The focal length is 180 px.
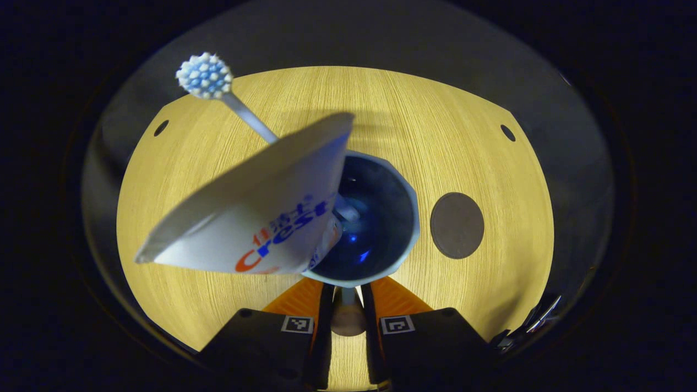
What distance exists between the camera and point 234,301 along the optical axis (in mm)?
171

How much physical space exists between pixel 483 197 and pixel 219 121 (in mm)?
513

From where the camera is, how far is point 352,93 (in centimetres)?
27.1

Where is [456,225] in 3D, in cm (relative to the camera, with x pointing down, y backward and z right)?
(4.9, -22.5, 16.3)

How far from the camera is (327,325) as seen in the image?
2.46 inches

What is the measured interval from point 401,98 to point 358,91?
84 mm

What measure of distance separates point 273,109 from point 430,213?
1.036 ft

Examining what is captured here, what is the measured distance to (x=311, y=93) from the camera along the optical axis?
0.868ft

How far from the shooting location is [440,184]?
24.3cm

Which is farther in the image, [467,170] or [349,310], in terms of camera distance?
[467,170]

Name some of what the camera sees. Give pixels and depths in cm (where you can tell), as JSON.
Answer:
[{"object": "cup", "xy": [381, 218]}, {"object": "coaster", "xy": [457, 225], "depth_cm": 22.5}, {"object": "toothpaste", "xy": [260, 212]}, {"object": "toothbrush", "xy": [216, 86]}]

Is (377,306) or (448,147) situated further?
(448,147)

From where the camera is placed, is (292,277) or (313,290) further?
(292,277)

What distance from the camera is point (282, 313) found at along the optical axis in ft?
0.219

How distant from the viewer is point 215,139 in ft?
0.778

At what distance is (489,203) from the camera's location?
243mm

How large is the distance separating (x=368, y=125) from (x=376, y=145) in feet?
0.141

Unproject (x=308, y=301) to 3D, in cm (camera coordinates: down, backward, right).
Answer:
(6.7, -8.0, -2.2)
